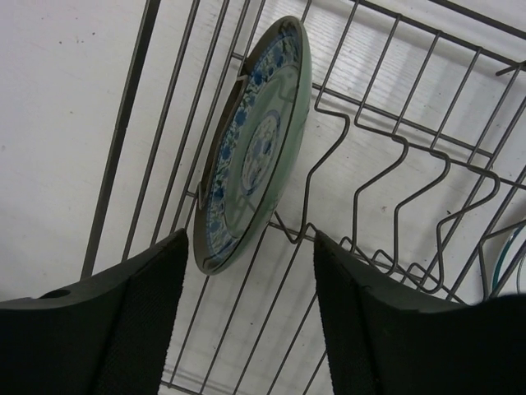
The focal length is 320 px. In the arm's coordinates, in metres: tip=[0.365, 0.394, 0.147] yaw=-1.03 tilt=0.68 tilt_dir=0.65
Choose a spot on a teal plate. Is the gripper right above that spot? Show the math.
Teal plate: at (285, 67)
Where the gripper would land: (250, 236)
Gap right in the picture ≈ 0.014 m
Gap up in the picture ≈ 0.083 m
Picture right, in the arm's axes = (cos(yaw), sin(yaw)) = (cos(-1.03), sin(-1.03)) = (0.515, -0.857)
Picture up, in the arm's axes = (-sin(yaw), cos(yaw)) = (0.857, 0.515)
Move = gap right × picture right + gap up × picture up = 0.014 × (0.515, -0.857) + 0.083 × (0.857, 0.515) = (0.078, 0.031) m
Goal = tip + move = (0.365, 0.394) + (0.078, 0.031) = (0.443, 0.425) m
Distance to move = √(0.078² + 0.031²) = 0.084 m
Lined up (within 0.02 m)? 0.084 ≥ 0.02, so no
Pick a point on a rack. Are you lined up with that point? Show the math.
Rack: at (464, 158)
Where the gripper would land: (250, 236)
Gap right in the picture ≈ 0.158 m
Gap up in the picture ≈ 0.030 m
Picture right, in the arm's axes = (cos(yaw), sin(yaw)) = (cos(-1.03), sin(-1.03)) = (0.515, -0.857)
Picture up, in the arm's axes = (-sin(yaw), cos(yaw)) = (0.857, 0.515)
Move = gap right × picture right + gap up × picture up = 0.158 × (0.515, -0.857) + 0.030 × (0.857, 0.515) = (0.107, -0.120) m
Goal = tip + move = (0.365, 0.394) + (0.107, -0.120) = (0.472, 0.274) m
Distance to move = √(0.107² + (-0.120)²) = 0.161 m
Lined up (within 0.02 m)? 0.161 ≥ 0.02, so no
